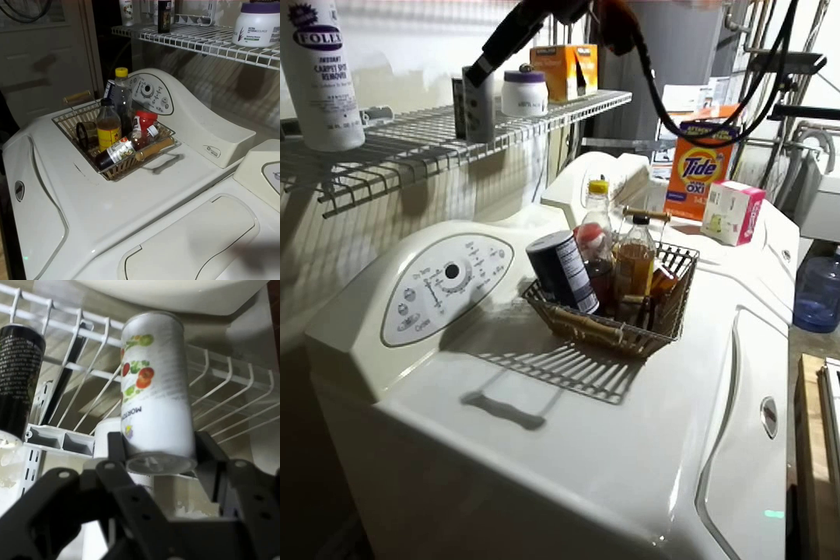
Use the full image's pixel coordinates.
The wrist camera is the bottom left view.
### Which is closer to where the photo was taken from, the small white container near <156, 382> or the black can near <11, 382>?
the small white container

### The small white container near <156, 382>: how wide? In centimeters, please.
3.6 centimeters

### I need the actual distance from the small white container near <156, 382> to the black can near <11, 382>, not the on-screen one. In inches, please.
4.5 inches

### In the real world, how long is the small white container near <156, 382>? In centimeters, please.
9.7 centimeters

